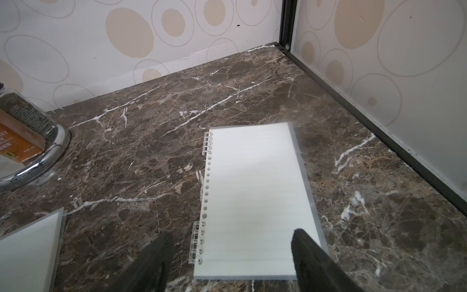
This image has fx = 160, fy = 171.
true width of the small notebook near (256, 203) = 15.1 cm
